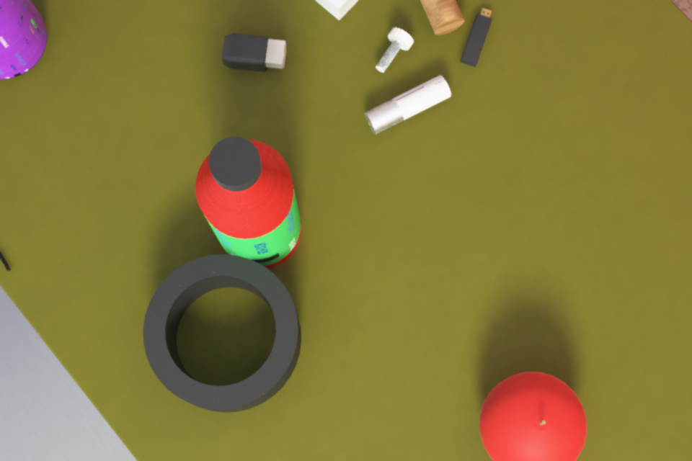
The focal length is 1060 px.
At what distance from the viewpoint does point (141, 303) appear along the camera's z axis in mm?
781

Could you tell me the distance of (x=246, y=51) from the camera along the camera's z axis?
0.80 meters

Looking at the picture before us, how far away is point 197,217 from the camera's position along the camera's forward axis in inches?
31.32

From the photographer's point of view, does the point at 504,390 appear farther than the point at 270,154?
Yes

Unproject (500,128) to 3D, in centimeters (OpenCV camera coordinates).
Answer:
(11.8, -7.8, 80.9)

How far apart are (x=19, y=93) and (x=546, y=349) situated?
0.44m

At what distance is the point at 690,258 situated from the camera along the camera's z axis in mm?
786

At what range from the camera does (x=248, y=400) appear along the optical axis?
0.72 meters

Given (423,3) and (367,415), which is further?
(423,3)

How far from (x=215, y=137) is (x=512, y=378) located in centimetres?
28.7

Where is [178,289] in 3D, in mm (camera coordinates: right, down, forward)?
(-116, 41, 735)

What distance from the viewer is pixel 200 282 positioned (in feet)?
2.43

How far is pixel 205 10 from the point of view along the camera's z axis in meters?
0.83

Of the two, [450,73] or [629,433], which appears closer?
[629,433]

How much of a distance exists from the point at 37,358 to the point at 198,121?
834 millimetres

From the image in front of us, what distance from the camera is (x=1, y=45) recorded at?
2.505 feet

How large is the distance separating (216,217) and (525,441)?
24.8cm
